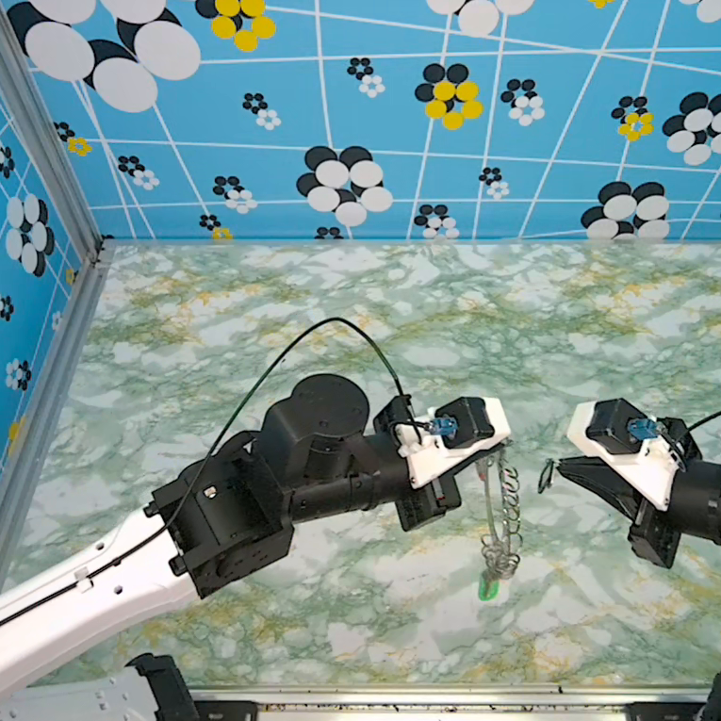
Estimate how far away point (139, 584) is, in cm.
44.8
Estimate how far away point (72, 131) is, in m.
1.083
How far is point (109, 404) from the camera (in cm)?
102.7
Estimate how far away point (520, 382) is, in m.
1.045
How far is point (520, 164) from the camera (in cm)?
114.0
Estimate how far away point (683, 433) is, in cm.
54.9
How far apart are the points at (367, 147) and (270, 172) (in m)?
0.169
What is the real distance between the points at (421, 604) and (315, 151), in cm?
69.2
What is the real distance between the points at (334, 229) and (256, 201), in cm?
14.5
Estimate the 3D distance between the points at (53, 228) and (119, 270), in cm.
12.4
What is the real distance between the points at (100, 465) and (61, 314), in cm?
33.7
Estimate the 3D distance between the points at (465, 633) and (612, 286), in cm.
61.4
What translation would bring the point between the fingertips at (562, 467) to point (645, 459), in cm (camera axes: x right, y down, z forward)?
2.5, -3.5, -12.5
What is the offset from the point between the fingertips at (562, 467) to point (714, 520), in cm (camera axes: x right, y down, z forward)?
7.8, 1.0, -11.6
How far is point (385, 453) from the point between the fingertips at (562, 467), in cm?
16.9
